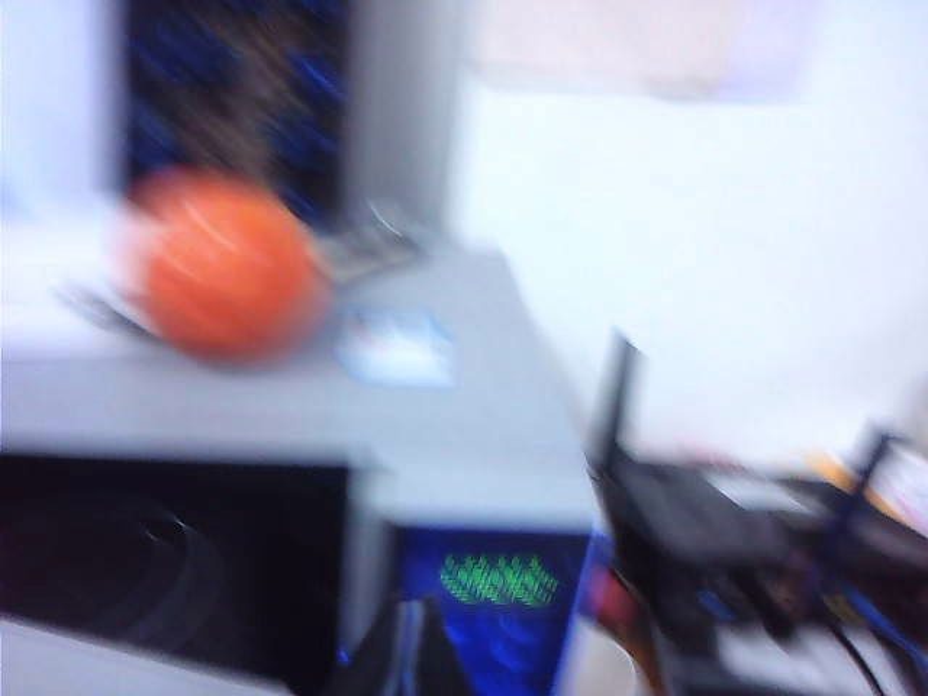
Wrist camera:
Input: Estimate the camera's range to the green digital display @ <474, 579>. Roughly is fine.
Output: Maybe 23 centimeters.
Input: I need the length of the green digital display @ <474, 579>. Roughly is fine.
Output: It's 4 centimeters long.
